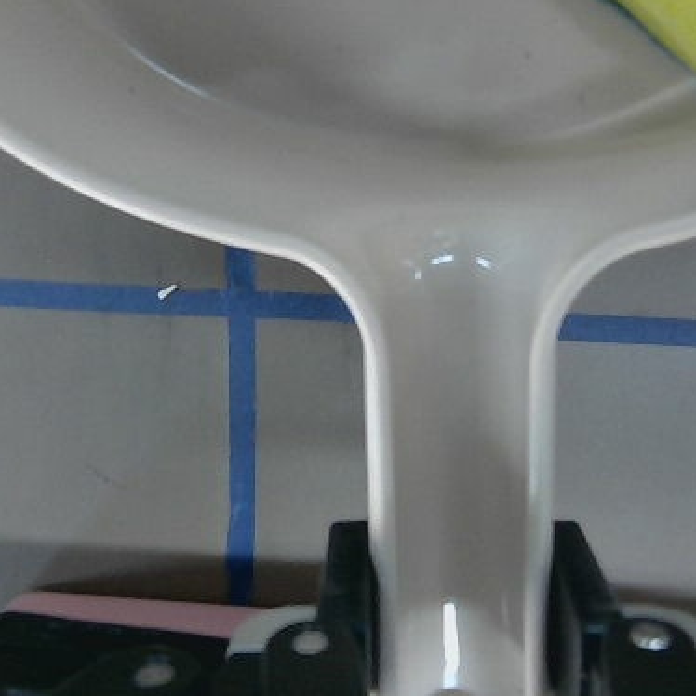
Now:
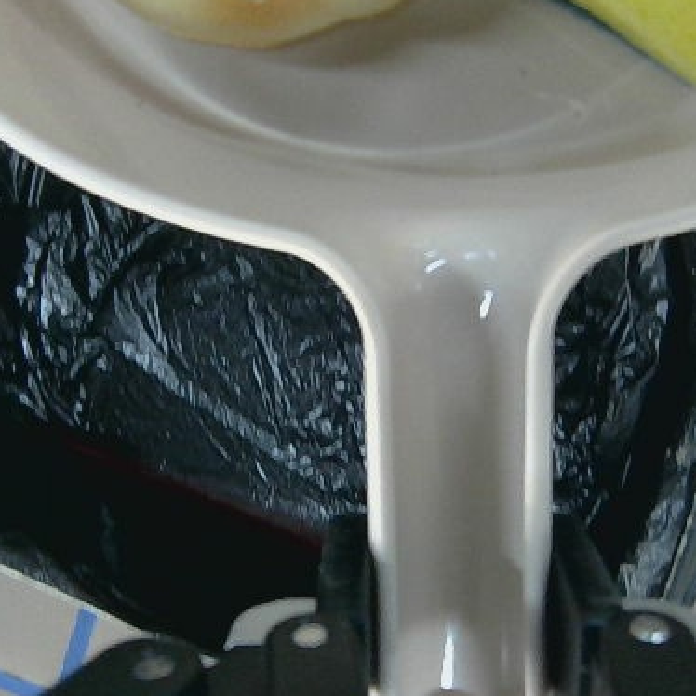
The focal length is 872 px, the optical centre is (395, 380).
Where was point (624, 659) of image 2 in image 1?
on the gripper
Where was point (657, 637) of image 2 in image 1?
on the gripper
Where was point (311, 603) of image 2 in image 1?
on the gripper
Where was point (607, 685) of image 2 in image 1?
on the gripper
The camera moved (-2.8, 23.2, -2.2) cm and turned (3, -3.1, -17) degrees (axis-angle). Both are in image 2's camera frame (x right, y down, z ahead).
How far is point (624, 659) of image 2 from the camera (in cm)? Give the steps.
In image 1: it moves with the camera, so can't triangulate
Depth ≈ 10.5 cm
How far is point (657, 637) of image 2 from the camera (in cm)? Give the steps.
In image 1: it moves with the camera, so can't triangulate
Depth ≈ 10.9 cm
